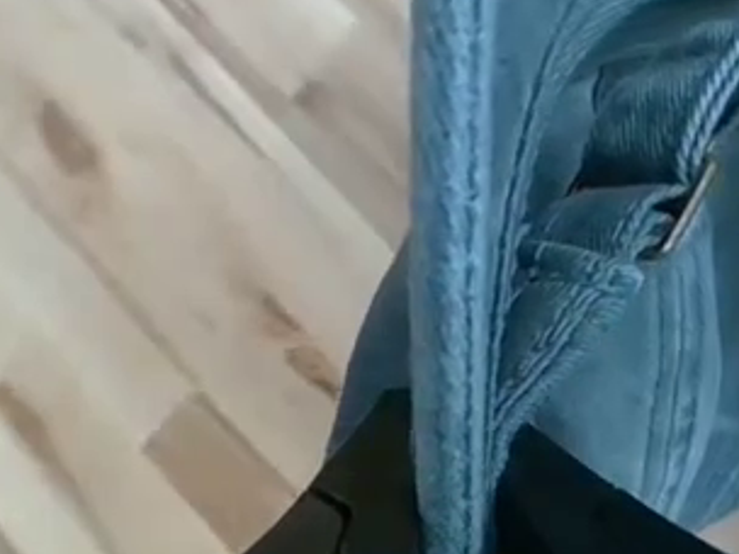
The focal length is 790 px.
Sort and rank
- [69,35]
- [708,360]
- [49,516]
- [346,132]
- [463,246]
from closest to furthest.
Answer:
[463,246]
[708,360]
[346,132]
[69,35]
[49,516]

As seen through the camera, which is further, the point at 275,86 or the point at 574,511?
the point at 275,86

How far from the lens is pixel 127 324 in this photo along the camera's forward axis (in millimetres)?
300

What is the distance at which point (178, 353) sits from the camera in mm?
294

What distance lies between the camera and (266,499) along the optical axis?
0.954 ft

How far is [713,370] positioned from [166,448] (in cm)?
20.5

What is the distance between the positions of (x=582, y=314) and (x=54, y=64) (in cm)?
25.3

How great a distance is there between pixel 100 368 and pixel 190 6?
0.461 feet

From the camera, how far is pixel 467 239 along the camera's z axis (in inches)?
2.71

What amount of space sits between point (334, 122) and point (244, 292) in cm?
6.8

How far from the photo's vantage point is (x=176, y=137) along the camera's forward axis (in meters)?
0.280

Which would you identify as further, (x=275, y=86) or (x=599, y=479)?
(x=275, y=86)

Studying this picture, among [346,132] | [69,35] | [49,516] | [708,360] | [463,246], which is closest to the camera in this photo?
[463,246]

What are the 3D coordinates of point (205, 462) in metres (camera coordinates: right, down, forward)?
(-0.062, 0.070, 0.298)

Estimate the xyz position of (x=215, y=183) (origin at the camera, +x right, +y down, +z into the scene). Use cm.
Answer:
(-5.4, -3.3, 27.7)

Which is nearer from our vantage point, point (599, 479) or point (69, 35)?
point (599, 479)

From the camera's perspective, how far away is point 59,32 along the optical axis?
290 millimetres

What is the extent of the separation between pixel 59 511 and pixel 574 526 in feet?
1.011

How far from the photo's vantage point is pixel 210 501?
30.0cm

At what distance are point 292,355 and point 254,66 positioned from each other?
9.9 cm

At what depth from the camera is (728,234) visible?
167 mm

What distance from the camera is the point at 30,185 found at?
0.306 m

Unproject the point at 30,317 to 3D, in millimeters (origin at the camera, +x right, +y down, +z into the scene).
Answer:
(-136, 16, 317)
